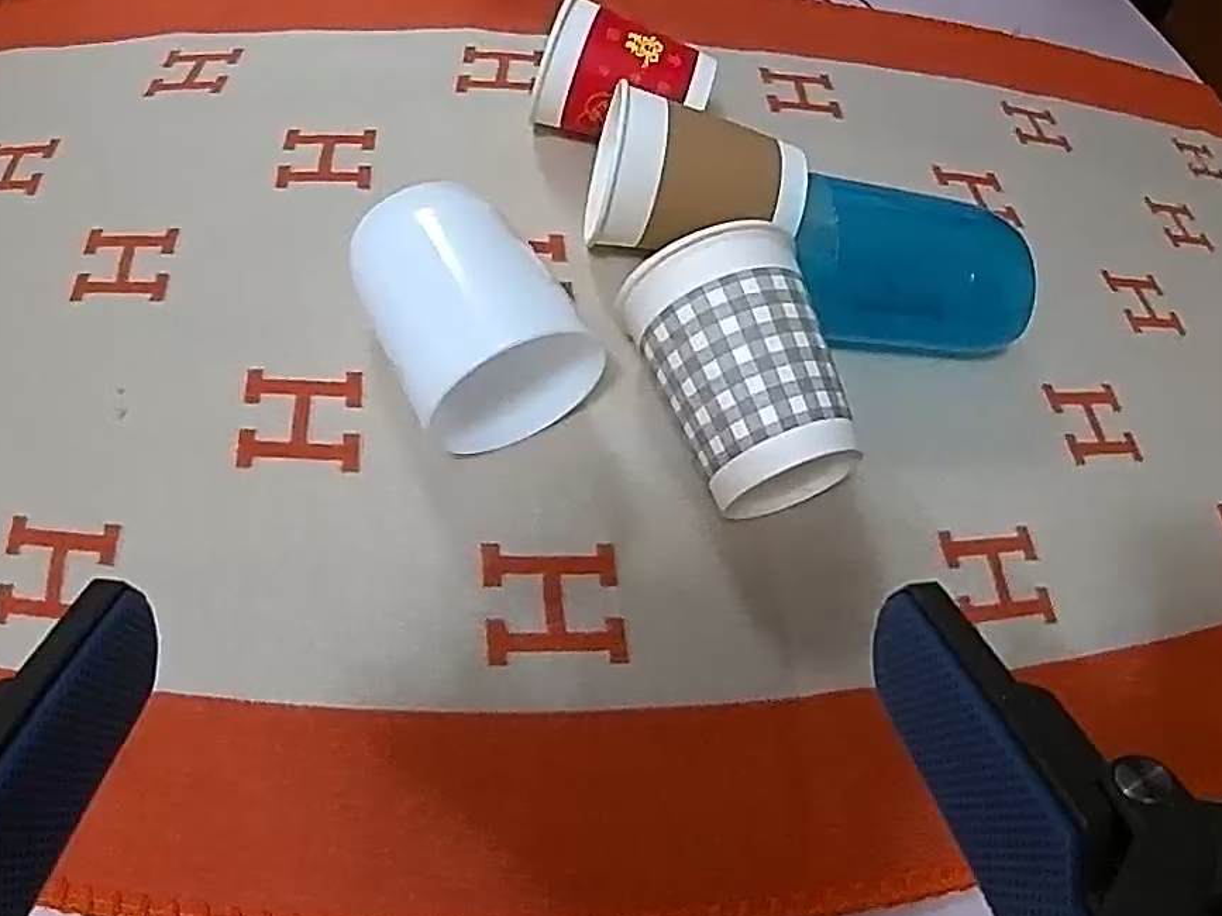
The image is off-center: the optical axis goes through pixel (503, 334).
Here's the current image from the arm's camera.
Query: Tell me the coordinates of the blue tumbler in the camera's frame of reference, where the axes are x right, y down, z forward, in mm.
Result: [164, -32, 314]
